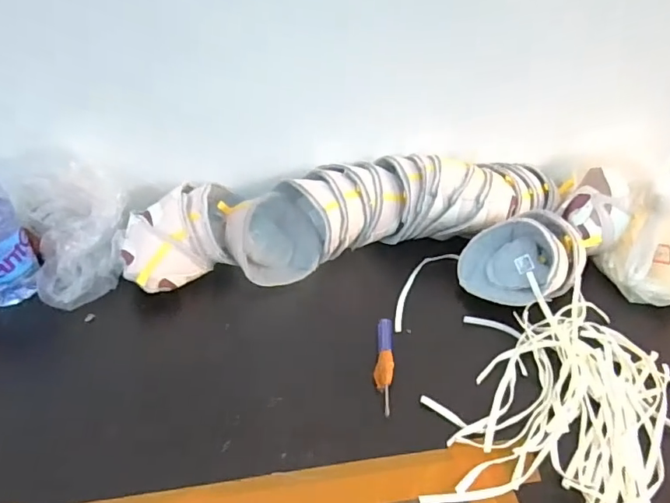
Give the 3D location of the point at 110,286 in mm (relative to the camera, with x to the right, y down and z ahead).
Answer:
(-254, 39, 601)

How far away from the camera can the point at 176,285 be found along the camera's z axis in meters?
0.616

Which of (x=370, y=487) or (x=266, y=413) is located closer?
(x=370, y=487)

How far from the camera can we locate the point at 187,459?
0.612m

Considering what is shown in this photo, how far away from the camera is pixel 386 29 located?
3.030 ft

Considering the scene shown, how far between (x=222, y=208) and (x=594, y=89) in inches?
22.54

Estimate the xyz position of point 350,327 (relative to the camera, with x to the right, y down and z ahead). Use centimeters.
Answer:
(2.0, 9.4, 63.3)

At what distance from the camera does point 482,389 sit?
50.9cm

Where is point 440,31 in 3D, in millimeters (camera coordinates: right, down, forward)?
(180, -376, 862)

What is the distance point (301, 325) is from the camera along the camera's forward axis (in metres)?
0.652

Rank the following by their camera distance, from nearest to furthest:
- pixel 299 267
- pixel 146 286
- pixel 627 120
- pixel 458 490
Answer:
pixel 458 490 < pixel 146 286 < pixel 299 267 < pixel 627 120

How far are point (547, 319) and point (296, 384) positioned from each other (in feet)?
1.014

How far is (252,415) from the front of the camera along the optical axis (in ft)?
2.052

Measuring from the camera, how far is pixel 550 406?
0.487 m

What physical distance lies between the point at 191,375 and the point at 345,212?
0.912 feet

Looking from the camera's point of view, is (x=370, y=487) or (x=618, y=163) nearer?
(x=370, y=487)

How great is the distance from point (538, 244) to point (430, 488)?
1.110 feet

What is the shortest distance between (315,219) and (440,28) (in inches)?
17.04

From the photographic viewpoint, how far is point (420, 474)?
0.442 meters

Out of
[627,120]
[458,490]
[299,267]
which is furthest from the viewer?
[627,120]

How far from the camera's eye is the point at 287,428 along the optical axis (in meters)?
0.613

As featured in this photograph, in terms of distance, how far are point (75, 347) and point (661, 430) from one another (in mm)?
636

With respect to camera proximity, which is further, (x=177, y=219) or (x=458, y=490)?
(x=177, y=219)
